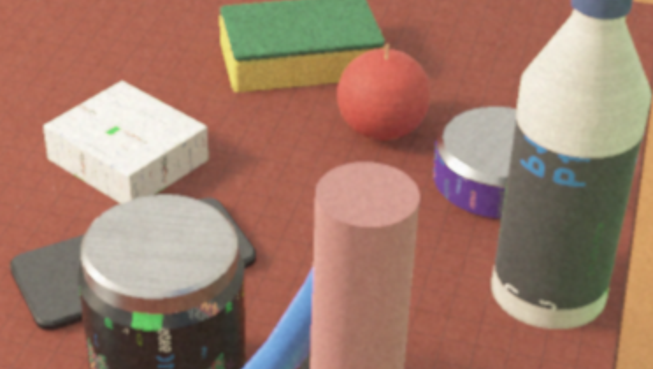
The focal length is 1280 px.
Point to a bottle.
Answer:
[573,160]

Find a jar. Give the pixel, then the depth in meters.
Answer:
(160, 308), 0.619 meters

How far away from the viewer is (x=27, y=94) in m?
0.937

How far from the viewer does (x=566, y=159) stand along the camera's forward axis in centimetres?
68.5

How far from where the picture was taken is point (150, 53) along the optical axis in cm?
98.4

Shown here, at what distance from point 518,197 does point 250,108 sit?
0.889 ft

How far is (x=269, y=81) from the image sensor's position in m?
0.943

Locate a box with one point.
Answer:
(127, 143)

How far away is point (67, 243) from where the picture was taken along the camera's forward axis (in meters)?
0.794

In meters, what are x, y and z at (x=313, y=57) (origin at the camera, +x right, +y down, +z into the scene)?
(-0.010, -0.093, 0.938)

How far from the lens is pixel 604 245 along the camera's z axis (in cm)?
72.8

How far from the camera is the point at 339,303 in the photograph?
262mm

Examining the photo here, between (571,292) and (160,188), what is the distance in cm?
27.8

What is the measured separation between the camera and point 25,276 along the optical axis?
769 millimetres

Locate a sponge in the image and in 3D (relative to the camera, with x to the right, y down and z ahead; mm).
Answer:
[295,41], at (-23, -105, 940)

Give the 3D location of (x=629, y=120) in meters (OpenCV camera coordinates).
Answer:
(0.156, -0.033, 0.674)
